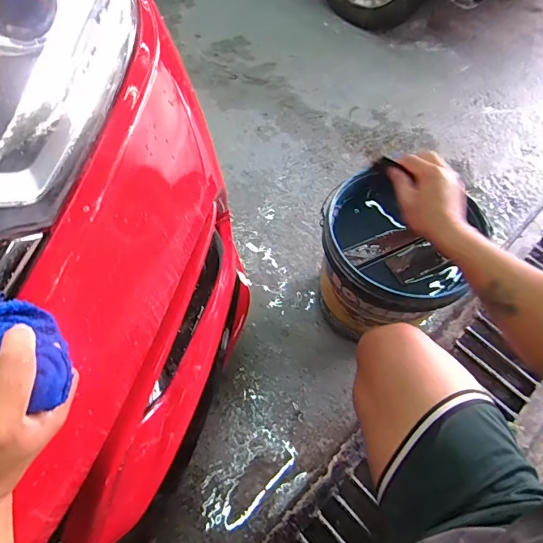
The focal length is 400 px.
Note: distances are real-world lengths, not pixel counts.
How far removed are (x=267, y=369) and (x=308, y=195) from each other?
55.3 cm

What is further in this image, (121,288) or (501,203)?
(501,203)

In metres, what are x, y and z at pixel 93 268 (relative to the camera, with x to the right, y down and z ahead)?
(-0.170, -0.002, 0.385)

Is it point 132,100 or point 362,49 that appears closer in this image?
point 132,100

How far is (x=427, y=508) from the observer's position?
1.681 ft

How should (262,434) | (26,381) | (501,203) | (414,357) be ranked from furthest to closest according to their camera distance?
(501,203) → (262,434) → (414,357) → (26,381)

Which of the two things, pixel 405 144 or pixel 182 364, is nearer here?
pixel 182 364

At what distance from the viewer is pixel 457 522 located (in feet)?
1.633

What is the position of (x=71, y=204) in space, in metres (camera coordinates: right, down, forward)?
(-0.183, -0.061, 0.367)

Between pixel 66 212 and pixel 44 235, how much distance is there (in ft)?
0.091

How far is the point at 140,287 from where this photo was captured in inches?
17.14

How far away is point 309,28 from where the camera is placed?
5.593 feet

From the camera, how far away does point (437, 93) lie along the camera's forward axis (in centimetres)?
146.5

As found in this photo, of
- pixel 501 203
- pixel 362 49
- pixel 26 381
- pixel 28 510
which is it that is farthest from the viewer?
pixel 362 49

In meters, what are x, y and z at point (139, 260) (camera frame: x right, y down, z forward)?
(-0.142, -0.012, 0.431)

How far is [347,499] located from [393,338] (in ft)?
1.372

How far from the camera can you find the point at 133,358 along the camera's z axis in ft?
1.456

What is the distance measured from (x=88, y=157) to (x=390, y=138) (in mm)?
1177

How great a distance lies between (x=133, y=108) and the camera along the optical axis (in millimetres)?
409

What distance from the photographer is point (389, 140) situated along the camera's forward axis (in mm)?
1346

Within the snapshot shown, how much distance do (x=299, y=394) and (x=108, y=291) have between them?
62.2 centimetres

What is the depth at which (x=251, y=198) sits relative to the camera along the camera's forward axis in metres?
1.209

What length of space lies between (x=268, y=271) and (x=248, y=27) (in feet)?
3.735
